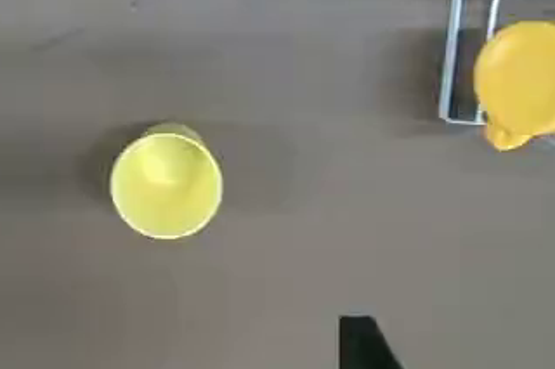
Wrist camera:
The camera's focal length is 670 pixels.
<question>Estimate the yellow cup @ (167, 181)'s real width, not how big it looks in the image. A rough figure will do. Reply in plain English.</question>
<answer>The width across the yellow cup @ (167, 181) works out to 8cm.</answer>
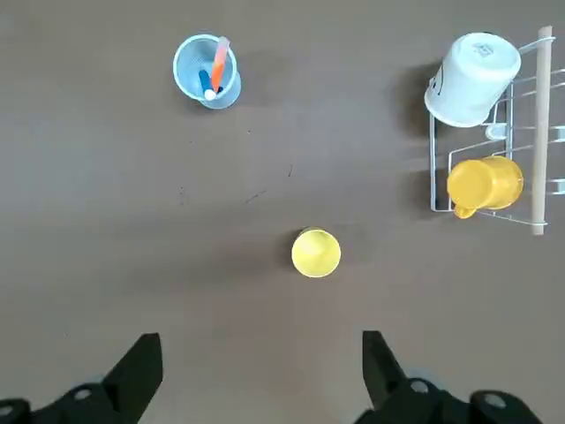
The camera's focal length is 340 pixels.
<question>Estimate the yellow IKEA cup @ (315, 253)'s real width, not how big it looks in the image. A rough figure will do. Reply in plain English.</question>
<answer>The width across the yellow IKEA cup @ (315, 253) works out to 8cm.</answer>
